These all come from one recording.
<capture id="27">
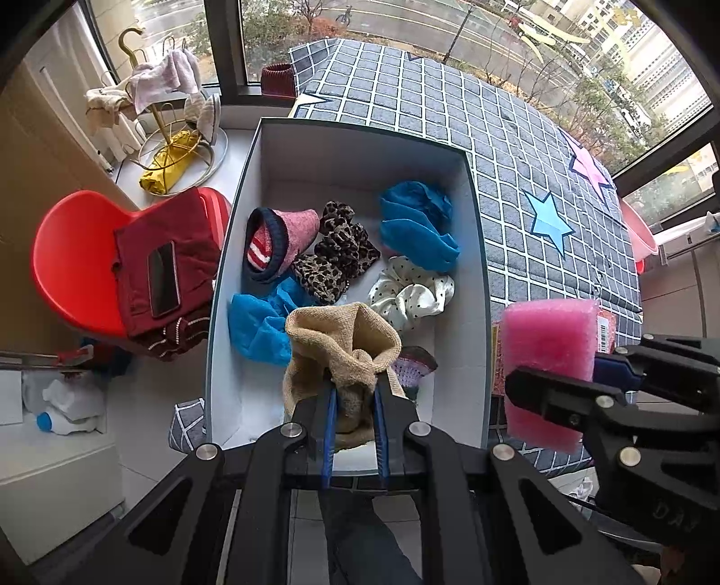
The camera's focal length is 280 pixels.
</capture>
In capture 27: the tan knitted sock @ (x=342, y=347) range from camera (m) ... 0.11
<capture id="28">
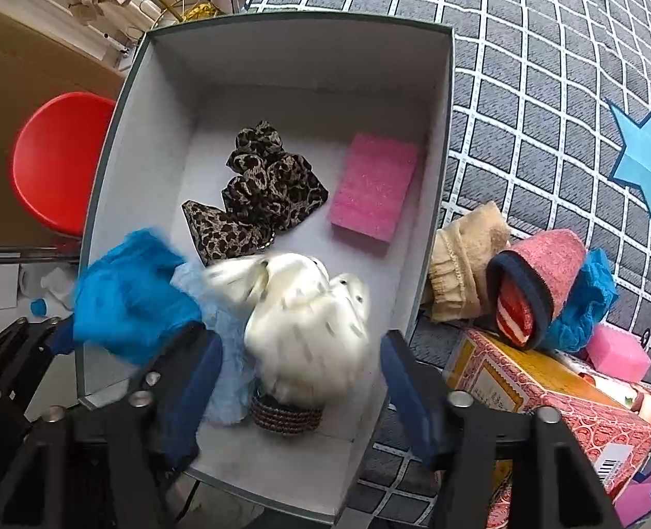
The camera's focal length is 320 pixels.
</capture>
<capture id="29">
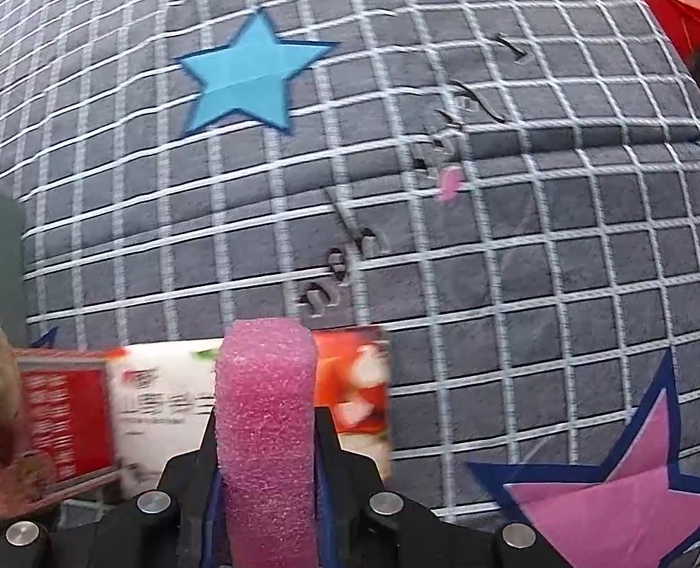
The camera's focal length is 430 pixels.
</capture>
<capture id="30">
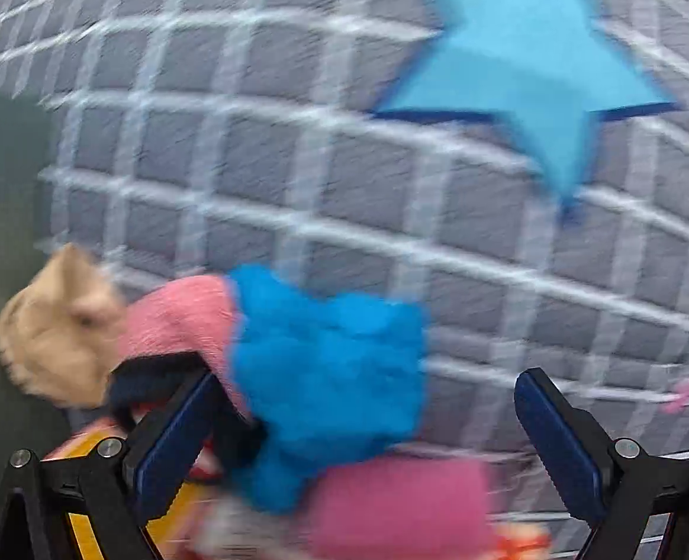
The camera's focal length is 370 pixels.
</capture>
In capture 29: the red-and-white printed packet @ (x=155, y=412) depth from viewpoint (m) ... 0.20
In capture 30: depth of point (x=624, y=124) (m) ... 0.10
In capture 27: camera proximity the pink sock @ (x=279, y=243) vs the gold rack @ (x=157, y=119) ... pink sock
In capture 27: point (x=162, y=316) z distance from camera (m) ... 0.46
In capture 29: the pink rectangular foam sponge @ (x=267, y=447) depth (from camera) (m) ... 0.09
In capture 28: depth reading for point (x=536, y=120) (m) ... 0.20
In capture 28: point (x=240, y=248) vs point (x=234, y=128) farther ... point (x=234, y=128)
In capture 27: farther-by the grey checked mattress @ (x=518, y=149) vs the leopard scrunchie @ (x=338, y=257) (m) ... 0.14
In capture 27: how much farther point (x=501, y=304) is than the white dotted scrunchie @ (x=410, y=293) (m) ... 0.07
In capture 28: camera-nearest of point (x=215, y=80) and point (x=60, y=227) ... point (x=215, y=80)
